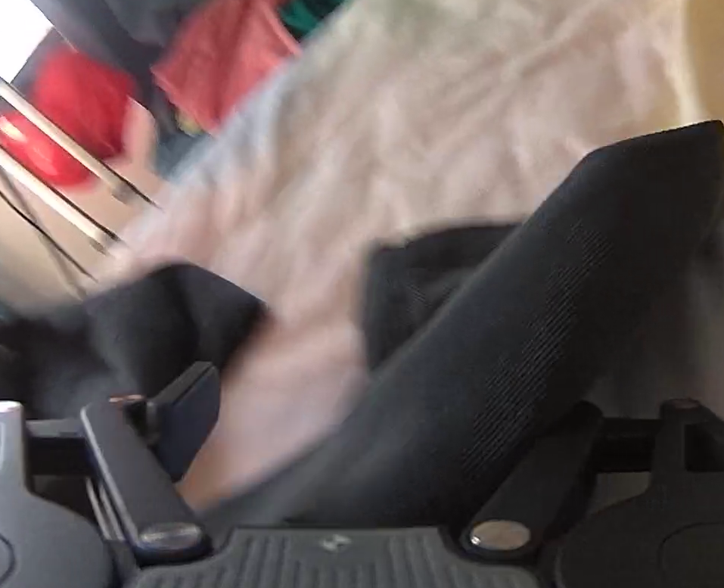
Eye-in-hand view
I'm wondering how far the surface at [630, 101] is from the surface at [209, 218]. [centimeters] 32.1
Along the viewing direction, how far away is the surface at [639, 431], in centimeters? 8.8
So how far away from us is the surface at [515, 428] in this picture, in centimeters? 9.2
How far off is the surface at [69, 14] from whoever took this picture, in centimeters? 116.7
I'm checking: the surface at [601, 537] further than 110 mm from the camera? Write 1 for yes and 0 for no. 0
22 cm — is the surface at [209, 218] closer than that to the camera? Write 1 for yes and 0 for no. 0
